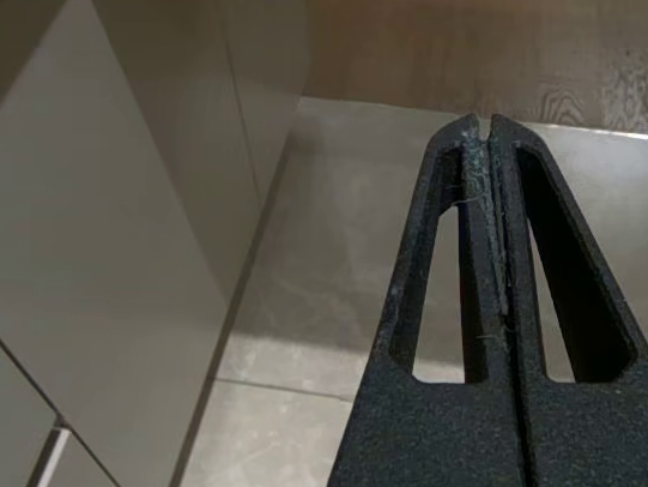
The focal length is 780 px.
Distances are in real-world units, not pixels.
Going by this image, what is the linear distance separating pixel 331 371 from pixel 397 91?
2.092 ft

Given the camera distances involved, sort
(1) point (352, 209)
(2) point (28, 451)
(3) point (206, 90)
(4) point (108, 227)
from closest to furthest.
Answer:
(2) point (28, 451)
(4) point (108, 227)
(3) point (206, 90)
(1) point (352, 209)

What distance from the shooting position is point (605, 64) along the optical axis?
1.596 metres

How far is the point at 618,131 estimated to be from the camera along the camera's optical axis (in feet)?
4.850

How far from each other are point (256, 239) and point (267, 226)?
0.031 m

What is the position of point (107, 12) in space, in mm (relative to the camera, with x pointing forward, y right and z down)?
(665, -180, -194)

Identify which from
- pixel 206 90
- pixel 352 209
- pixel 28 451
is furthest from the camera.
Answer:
pixel 352 209

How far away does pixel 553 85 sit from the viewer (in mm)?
1569

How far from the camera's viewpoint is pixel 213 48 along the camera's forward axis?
3.065 ft

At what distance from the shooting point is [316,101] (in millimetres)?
1566

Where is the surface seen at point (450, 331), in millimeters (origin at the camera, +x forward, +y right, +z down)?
(1224, 199, 136)

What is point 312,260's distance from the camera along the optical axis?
133.8 cm

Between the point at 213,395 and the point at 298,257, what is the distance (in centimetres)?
26.9

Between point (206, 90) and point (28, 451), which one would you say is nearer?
point (28, 451)

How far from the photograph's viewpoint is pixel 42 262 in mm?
639

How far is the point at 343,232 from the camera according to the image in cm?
136.7

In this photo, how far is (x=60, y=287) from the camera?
67.1 cm

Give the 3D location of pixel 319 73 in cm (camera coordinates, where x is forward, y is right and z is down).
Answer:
(162.4, -0.9, -35.6)

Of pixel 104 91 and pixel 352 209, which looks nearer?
pixel 104 91

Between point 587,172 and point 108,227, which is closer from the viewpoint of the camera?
point 108,227

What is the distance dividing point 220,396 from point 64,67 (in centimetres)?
69.9

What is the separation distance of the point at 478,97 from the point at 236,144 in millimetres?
644

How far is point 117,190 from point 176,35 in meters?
0.185
